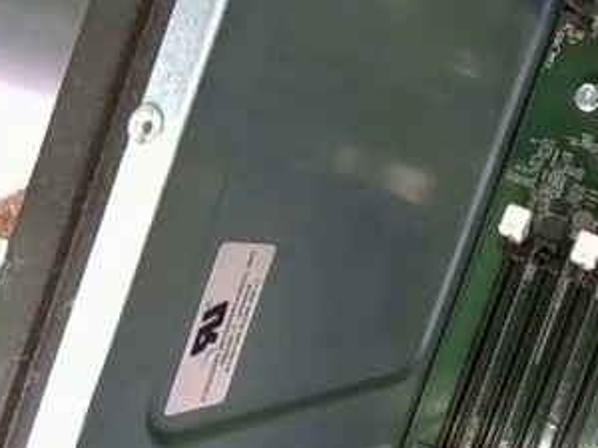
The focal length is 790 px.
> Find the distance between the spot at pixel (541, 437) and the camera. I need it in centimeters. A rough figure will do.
20
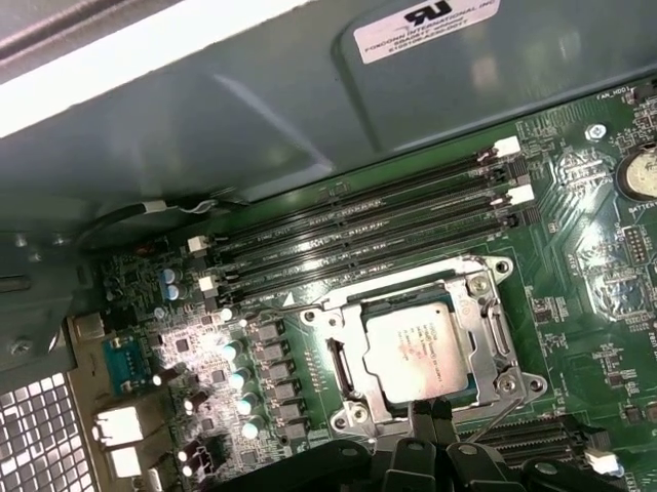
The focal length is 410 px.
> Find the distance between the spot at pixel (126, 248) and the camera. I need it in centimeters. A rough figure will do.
22
